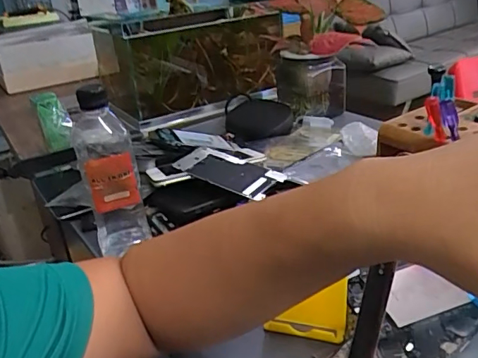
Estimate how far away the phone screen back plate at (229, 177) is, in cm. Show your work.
Opposite edges: (173, 164), (286, 178)
Physical size ≈ 14.3 cm
Size in pixels = sqrt((286 - 173)^2 + (178 - 164)^2) = 114 px
Focal length ≈ 470 px
Distance = focal length * physical size / size in pixels = 470 * 14.3 / 114 = 59.0 cm
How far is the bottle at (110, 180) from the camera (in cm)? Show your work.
Opposite edges: (86, 85), (129, 247)
Physical size ≈ 18.2 cm
Size in pixels = sqrt((129 - 86)^2 + (247 - 85)^2) = 168 px
Distance = focal length * physical size / size in pixels = 470 * 18.2 / 168 = 50.9 cm
